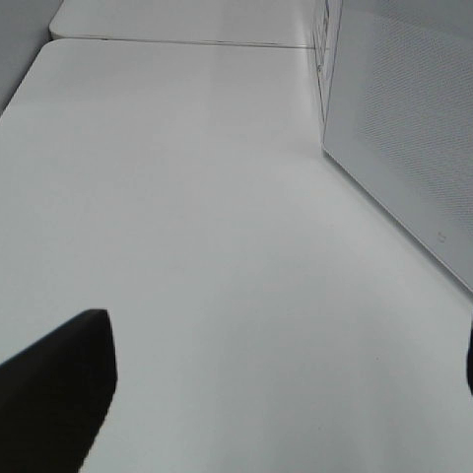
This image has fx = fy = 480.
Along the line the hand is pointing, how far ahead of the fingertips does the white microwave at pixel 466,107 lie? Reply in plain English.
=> Counting only the direction the gripper points, the white microwave at pixel 466,107 is ahead of the jaw tips by 257 millimetres.
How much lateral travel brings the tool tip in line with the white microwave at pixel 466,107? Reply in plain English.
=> The side offset from the fingertips to the white microwave at pixel 466,107 works out to 130 millimetres to the right.
